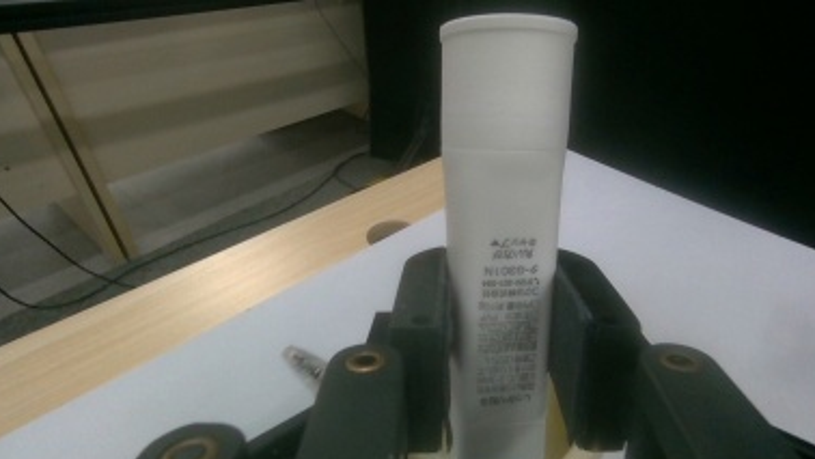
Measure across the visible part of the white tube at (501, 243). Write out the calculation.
Actual span ≈ 2.1 cm
Endpoints: (449, 243), (557, 243)
Apparent span = 557 - 449 = 108 px
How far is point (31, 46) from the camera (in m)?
1.01
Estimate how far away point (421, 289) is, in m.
0.09
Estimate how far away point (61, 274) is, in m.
1.30
